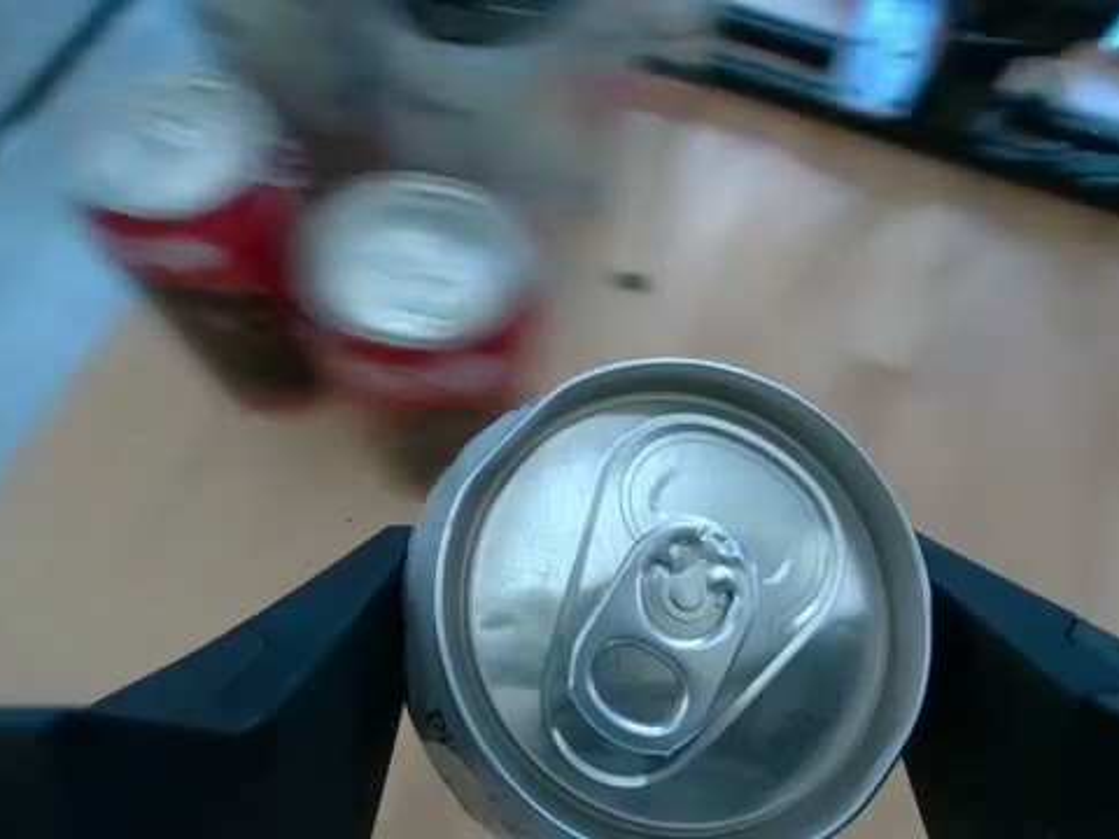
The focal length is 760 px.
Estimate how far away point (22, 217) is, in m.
1.462
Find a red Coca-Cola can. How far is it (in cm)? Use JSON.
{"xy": [189, 178], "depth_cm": 20.5}
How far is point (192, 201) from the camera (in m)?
0.203
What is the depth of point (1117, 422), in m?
0.480
